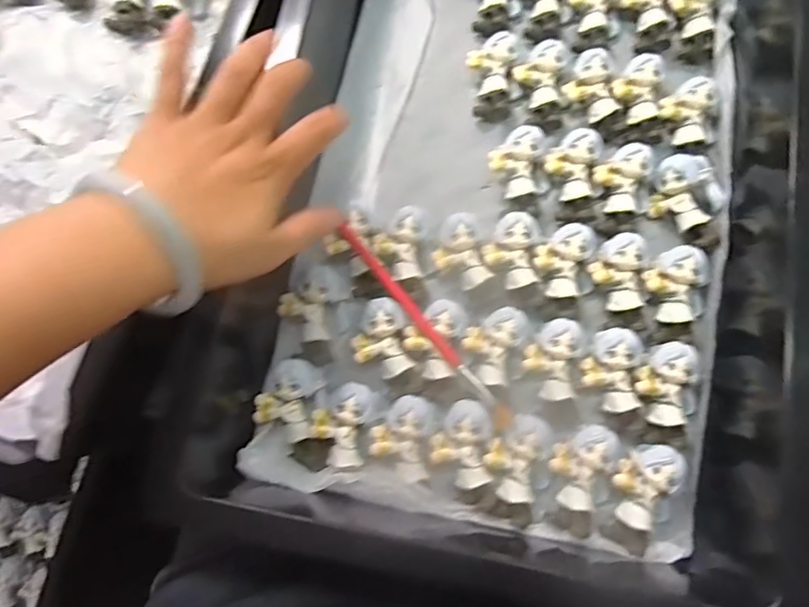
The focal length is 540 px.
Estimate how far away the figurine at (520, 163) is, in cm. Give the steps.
Opposite edges: (517, 127), (517, 200)
Physical size parallel to the image plane ≈ 5.0 cm
Size in the image = 200 − 127 = 73 px
Depth = focal length × physical size / size in the image = 540 × 5.0 / 73 = 37.0 cm
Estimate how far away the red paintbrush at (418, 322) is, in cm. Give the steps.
Opposite edges: (340, 223), (509, 427)
Physical size parallel to the image plane ≈ 16.4 cm
Size in the image = √((509 − 340)² + (427 − 223)²) = 265 px
Depth = focal length × physical size / size in the image = 540 × 16.4 / 265 = 33.4 cm
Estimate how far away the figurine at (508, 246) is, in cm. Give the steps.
Opposite edges: (512, 211), (512, 290)
Physical size parallel to the image plane ≈ 5.2 cm
Size in the image = 290 − 211 = 79 px
Depth = focal length × physical size / size in the image = 540 × 5.2 / 79 = 35.5 cm
